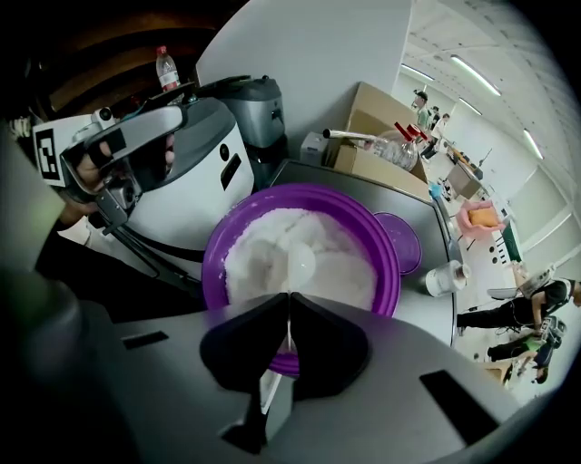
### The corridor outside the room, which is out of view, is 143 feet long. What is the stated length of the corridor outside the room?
143 feet

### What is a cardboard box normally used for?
A cardboard box is normally used for storing or transporting goods.

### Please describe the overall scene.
A dark gripper reaches toward a purple container filled with a white substance, which rests on a grey surface. A hand holding a grey and white device is visible on the left, and an open cardboard box stands behind the container. Several people and cluttered tables can be seen in the room on the right.

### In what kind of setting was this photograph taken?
It was taken indoors, in a bright room with white walls and ceiling lights.

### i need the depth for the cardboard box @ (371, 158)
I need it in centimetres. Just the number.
51.8

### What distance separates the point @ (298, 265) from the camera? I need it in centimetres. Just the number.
13.7

